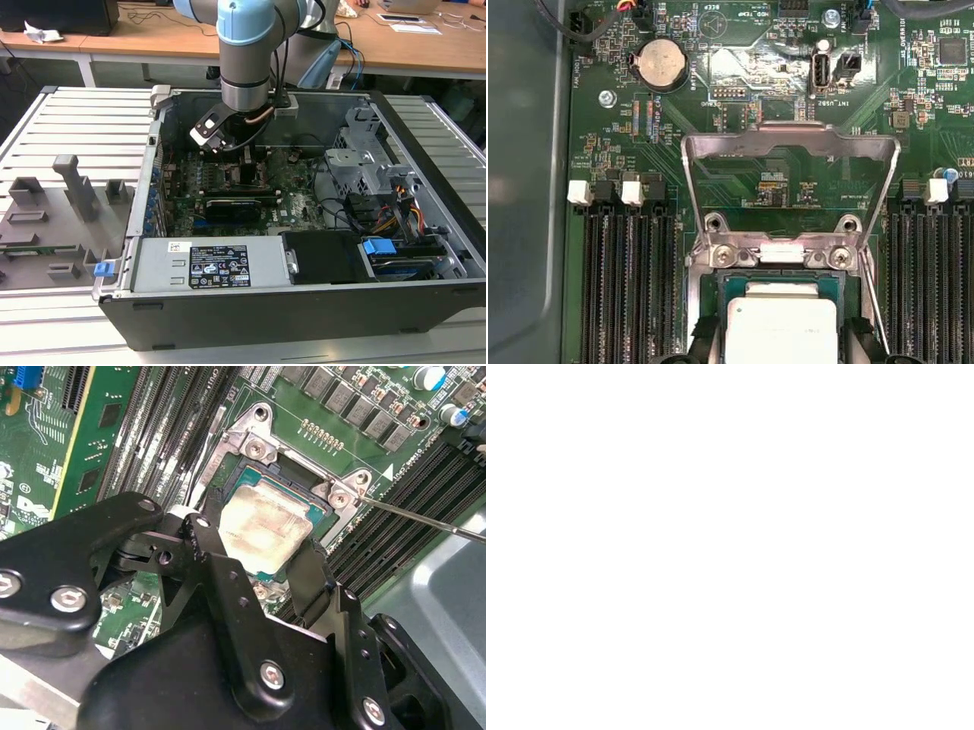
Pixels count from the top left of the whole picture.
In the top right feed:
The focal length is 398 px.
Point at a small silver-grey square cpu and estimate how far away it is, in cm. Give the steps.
Pixel: (780, 357)
Edge pixels: (726, 347), (836, 347)
Apparent size = 836 − 726 = 110 px
Real size ≈ 4.2 cm
Depth = focal length × real size / apparent size = 398 × 4.2 / 110 = 15.2 cm
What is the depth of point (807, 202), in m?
0.164
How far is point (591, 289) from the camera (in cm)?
16.0
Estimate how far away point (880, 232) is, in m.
0.162
